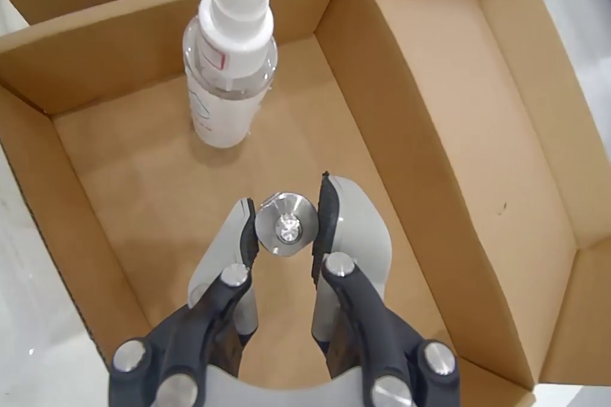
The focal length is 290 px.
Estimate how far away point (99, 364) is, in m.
0.18
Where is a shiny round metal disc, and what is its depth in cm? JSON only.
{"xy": [286, 219], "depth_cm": 11.4}
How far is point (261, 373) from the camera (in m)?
0.20
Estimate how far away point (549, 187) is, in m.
0.29
